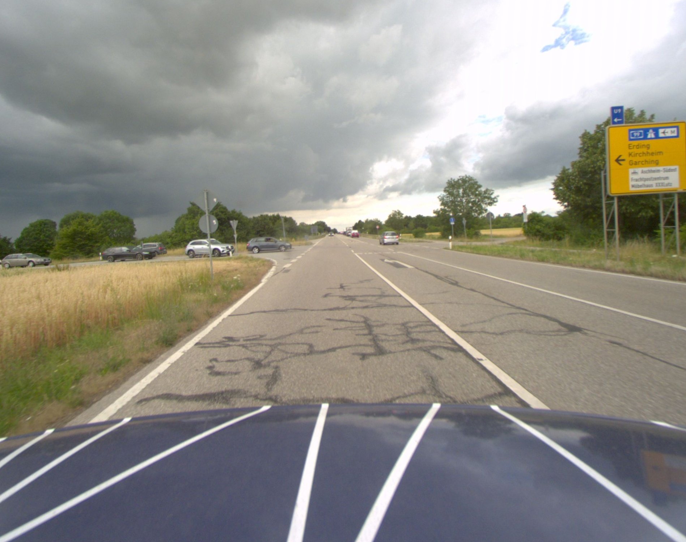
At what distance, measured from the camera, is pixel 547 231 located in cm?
2979

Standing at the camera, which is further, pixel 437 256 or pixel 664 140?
pixel 437 256

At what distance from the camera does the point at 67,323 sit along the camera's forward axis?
5.12m

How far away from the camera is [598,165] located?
1999cm

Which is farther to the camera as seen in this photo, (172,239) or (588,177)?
(172,239)

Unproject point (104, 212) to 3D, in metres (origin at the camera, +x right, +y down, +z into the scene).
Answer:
(-40.33, -9.96, 52.76)

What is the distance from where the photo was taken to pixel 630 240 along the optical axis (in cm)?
2153

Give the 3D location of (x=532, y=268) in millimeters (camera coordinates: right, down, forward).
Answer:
(7087, -147, 12882)

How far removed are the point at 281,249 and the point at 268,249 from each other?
1.17 metres

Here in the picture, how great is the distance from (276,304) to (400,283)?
4.06 meters

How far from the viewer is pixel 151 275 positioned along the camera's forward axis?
9.95 meters

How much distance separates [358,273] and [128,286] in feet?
24.8

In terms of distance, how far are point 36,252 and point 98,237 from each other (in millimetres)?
36439

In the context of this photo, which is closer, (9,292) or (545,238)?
(9,292)

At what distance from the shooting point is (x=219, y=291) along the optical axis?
9.40m

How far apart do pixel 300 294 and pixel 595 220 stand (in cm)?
2432

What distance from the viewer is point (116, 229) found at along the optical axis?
56.0 metres

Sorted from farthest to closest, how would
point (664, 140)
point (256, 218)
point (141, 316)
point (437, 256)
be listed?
point (256, 218) → point (437, 256) → point (664, 140) → point (141, 316)

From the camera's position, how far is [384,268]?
14.2m

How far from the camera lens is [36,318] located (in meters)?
5.02

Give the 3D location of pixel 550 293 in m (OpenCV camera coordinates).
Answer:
(4.85, 0.49, 8.12)

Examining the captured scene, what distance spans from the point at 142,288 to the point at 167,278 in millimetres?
3403

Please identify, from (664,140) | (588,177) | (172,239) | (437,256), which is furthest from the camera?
(172,239)
